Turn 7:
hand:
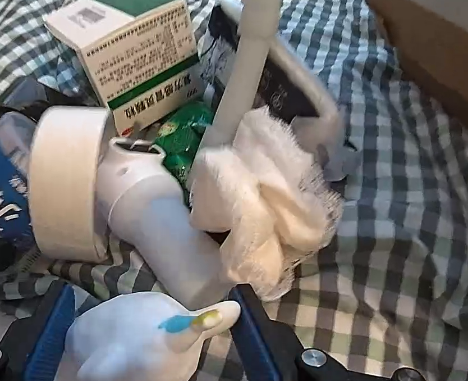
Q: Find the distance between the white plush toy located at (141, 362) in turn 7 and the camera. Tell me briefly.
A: Roughly 0.085 metres.
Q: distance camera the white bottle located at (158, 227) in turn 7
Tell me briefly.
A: Depth: 0.154 metres.
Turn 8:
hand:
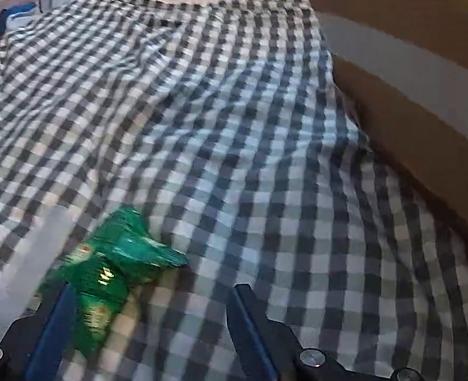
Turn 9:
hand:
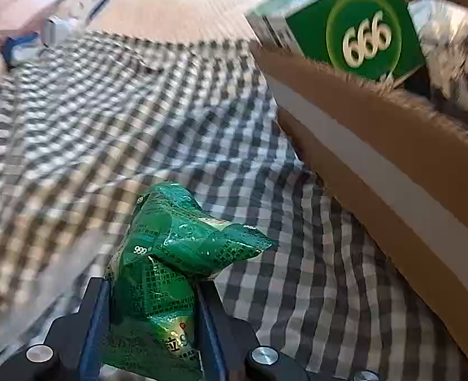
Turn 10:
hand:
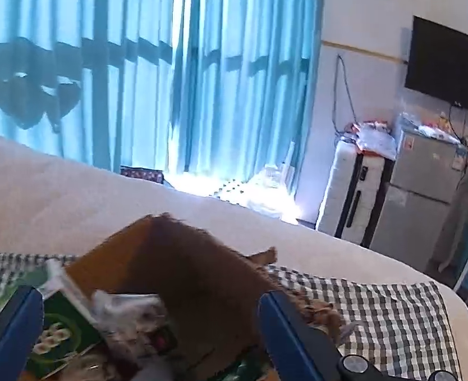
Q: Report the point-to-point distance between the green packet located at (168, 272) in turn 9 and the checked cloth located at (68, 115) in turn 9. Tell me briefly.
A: roughly 0.326 metres
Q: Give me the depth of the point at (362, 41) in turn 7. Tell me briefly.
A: 0.299 metres or so.
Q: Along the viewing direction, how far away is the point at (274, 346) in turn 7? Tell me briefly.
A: Approximately 0.085 metres.
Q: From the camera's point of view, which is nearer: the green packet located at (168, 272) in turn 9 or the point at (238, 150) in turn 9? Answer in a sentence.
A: I'd say the green packet located at (168, 272) in turn 9.
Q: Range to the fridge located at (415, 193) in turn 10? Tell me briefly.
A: Roughly 1.649 metres from the viewpoint.
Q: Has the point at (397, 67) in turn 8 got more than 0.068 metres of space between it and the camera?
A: yes
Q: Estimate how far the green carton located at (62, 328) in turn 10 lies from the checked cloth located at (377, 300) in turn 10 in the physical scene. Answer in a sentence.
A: It's about 0.435 metres.
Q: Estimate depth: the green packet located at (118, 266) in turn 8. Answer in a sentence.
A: The green packet located at (118, 266) in turn 8 sits about 0.150 metres away.
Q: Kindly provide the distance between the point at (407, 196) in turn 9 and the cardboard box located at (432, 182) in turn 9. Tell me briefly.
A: Straight line: 0.024 metres.
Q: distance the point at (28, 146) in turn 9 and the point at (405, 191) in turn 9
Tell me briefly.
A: About 0.305 metres apart.
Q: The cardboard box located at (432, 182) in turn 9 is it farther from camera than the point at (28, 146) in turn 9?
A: no
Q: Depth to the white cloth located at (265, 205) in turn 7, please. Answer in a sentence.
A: It's 0.123 metres away.
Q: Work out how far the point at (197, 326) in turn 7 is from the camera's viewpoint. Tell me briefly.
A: About 0.090 metres from the camera.
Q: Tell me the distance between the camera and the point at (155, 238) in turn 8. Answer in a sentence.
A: The point at (155, 238) in turn 8 sits about 0.180 metres away.
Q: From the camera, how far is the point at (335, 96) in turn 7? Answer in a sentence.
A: The point at (335, 96) in turn 7 sits about 0.234 metres away.
